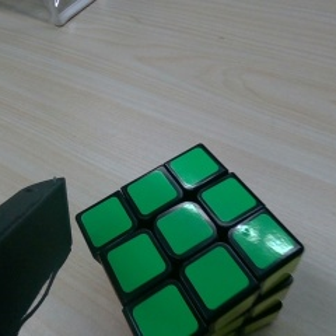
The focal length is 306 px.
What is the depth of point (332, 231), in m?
0.156
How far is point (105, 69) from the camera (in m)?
0.252
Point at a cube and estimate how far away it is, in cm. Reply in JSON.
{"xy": [188, 237], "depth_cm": 9.8}
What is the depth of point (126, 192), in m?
0.110
